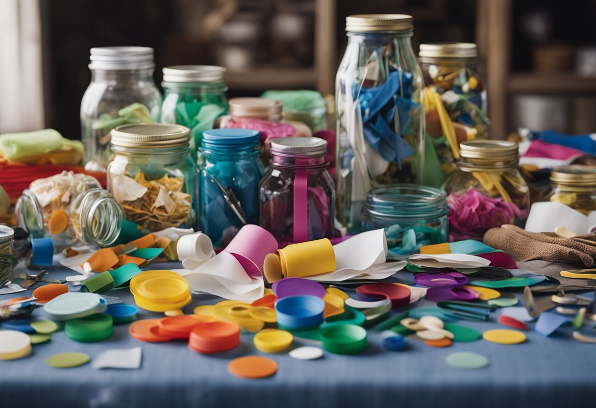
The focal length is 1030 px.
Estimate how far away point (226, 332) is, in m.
0.965
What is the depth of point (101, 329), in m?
0.971
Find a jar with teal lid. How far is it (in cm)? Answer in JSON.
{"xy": [229, 182], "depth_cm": 117.1}
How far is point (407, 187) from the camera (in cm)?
120.4
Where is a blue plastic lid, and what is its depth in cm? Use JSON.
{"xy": [231, 137], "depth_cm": 116.1}
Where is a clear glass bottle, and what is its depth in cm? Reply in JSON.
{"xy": [377, 111], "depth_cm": 120.3}
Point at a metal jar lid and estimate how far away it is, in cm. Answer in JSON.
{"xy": [150, 135], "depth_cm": 115.8}
